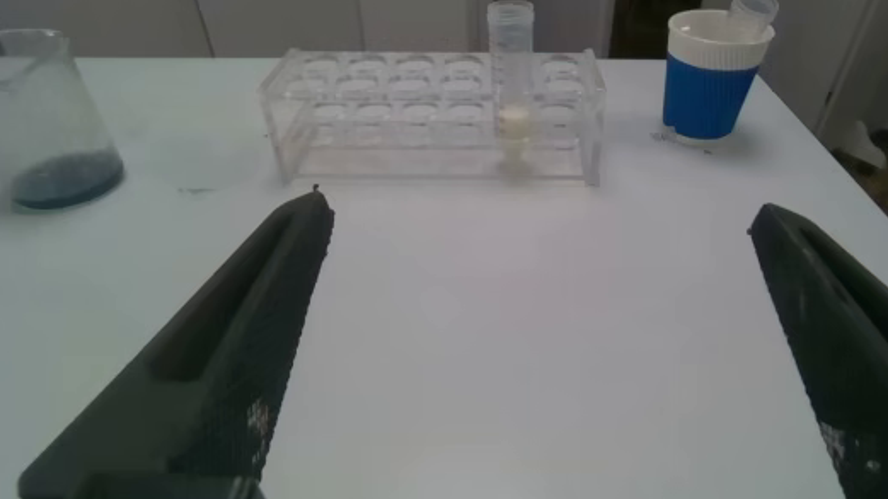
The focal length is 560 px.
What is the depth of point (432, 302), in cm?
32.2
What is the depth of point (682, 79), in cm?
42.8
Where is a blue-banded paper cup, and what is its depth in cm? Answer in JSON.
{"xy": [713, 62], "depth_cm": 40.6}
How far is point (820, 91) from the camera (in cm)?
151.6
